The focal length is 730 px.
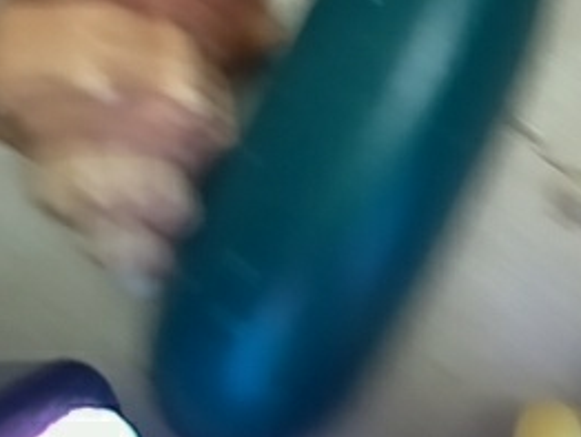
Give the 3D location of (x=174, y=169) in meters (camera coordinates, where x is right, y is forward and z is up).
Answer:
(-0.011, 0.067, 0.004)

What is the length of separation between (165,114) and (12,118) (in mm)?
13

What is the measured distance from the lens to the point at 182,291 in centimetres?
7.1

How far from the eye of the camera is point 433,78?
0.217ft

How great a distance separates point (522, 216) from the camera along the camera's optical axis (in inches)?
3.32

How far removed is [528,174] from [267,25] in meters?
0.035

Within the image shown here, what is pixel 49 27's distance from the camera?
63 mm

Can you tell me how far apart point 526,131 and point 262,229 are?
0.118 feet

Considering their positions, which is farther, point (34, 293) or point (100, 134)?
point (34, 293)

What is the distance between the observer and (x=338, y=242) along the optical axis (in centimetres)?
6.7

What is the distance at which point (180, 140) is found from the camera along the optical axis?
0.067 metres

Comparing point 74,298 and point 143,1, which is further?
point 74,298

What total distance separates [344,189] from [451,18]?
19 mm

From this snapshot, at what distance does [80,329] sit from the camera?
8.9 centimetres

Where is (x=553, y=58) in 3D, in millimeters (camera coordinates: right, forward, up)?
(31, 83, 19)

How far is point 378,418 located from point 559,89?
44 mm

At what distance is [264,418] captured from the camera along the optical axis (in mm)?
71

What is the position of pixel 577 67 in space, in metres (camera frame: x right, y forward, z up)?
(0.034, 0.083, 0.018)

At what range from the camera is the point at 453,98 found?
6.7cm

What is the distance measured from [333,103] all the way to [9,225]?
0.044 meters
